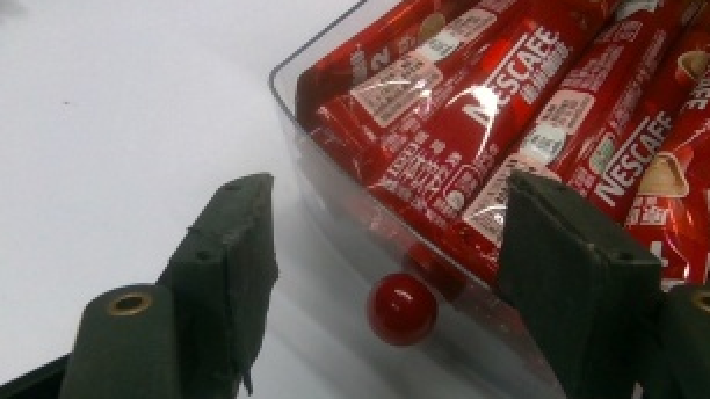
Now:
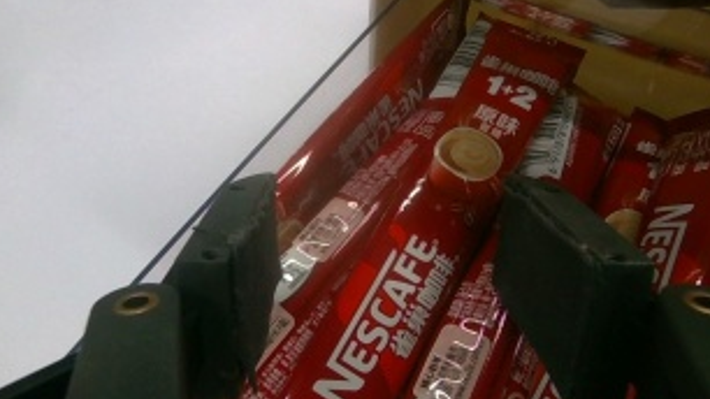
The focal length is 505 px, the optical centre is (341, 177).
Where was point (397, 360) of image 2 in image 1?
[524, 104]
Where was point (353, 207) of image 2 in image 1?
[488, 13]
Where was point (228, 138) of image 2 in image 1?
[335, 12]
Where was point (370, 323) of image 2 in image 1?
[506, 75]
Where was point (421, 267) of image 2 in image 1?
[545, 47]
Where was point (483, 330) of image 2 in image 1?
[589, 92]
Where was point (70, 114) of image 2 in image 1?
out of view
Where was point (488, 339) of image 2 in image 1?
[593, 97]
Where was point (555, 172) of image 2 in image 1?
[650, 8]
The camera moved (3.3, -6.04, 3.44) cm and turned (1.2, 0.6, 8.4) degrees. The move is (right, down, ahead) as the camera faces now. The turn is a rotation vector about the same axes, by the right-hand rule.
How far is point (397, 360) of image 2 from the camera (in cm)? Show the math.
Same point in image 1: (524, 104)
Lens distortion: small
With the camera's turn undone = (524, 104) rotated by (-1.2, -0.6, -8.4) degrees = (506, 90)
Parallax in y = 90 − 360 = -270 px
Pixels from centre = 90 − 177 = -87 px
Depth = (focal length × move down − pixels from centre × move ahead) ÷ parallax = (505 × (-6.04) − (-87) × 3.44) ÷ (-270) = (-3050.2 − (-299.28)) ÷ (-270) = -2750.92 ÷ (-270) = 10.2 cm
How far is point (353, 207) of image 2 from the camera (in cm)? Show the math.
Same point in image 1: (488, 13)
Lens distortion: small
With the camera's turn undone = (488, 13) rotated by (-1.2, -0.6, -8.4) degrees = (457, 6)
Parallax in y = 6 − 207 = -201 px
Pixels from centre = 6 − 177 = -171 px
Depth = (focal length × move down − pixels from centre × move ahead) ÷ parallax = (505 × (-6.04) − (-171) × 3.44) ÷ (-201) = (-3050.2 − (-588.24)) ÷ (-201) = -2461.96 ÷ (-201) = 12.2 cm
